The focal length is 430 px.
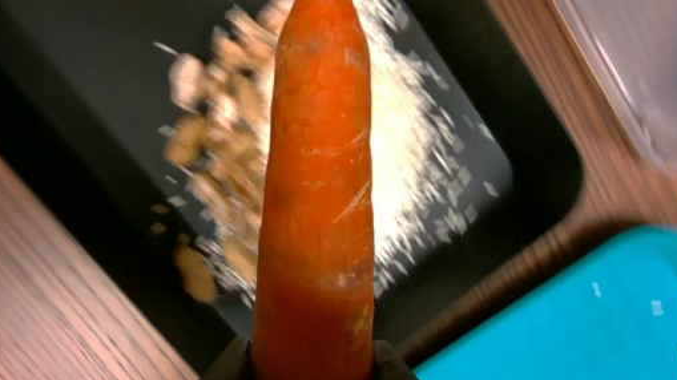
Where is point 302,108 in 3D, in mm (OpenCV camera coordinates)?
(-7, -15, 80)

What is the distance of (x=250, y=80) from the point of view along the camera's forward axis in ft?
0.64

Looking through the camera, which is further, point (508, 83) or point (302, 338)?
point (508, 83)

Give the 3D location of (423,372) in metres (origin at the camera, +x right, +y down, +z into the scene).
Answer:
(0.044, 0.095, 0.223)

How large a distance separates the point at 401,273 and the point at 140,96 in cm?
15.4

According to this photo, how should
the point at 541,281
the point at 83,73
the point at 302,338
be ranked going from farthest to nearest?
the point at 541,281
the point at 83,73
the point at 302,338

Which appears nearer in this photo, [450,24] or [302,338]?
[302,338]

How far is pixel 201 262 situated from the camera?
0.680ft

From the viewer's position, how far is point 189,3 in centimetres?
19.5

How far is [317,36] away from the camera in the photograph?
0.270 feet

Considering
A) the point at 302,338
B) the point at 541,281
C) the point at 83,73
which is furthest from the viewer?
the point at 541,281

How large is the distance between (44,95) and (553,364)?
0.30 meters

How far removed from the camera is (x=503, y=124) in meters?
0.21

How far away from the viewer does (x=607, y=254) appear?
23.0 centimetres

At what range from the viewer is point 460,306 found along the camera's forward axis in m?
0.23

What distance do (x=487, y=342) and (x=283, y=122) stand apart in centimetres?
20.1

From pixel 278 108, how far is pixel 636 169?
0.23m

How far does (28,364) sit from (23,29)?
0.16 meters

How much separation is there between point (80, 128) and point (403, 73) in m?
0.15

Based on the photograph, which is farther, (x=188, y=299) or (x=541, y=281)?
(x=541, y=281)

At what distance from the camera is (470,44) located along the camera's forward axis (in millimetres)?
197

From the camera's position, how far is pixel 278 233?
0.254ft

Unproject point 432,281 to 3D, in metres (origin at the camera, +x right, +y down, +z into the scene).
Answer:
(0.049, 0.048, 0.227)
